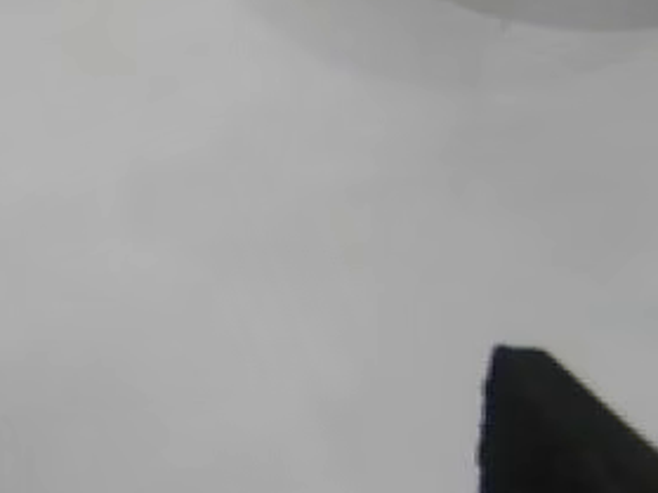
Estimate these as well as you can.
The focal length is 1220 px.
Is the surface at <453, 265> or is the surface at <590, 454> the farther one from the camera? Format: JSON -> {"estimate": "surface at <453, 265>"}
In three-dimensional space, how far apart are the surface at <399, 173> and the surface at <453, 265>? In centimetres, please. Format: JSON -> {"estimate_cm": 4}
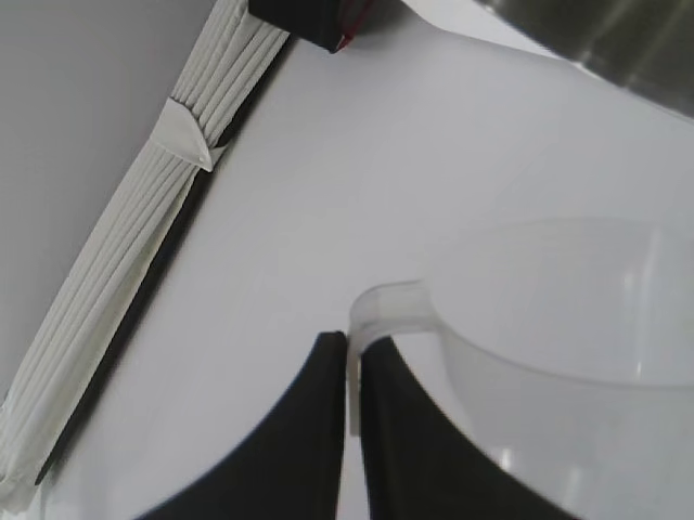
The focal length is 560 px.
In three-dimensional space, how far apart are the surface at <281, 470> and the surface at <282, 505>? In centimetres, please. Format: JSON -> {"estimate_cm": 1}
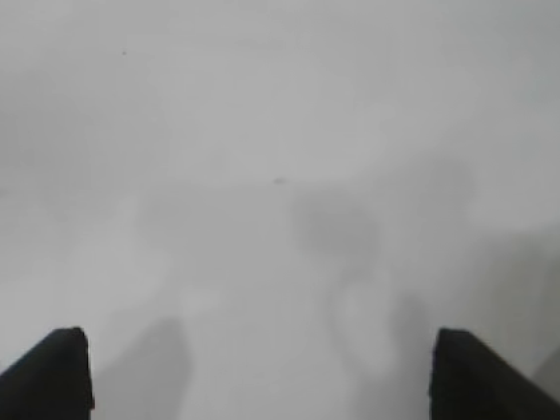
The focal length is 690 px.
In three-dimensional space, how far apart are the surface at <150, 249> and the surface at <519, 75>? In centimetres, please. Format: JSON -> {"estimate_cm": 22}
